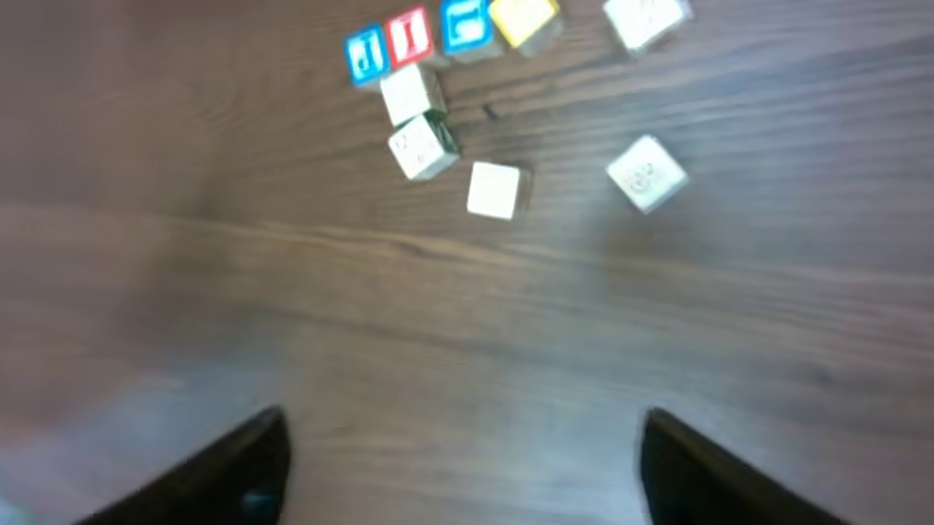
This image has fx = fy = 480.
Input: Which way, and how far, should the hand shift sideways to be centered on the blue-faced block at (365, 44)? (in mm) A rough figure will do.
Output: 66 mm left
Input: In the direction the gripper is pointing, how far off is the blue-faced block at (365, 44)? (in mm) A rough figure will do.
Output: 267 mm
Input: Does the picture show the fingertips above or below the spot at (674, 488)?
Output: Above
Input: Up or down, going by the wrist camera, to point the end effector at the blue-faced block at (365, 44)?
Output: Up
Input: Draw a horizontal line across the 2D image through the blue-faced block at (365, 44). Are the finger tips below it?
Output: Yes
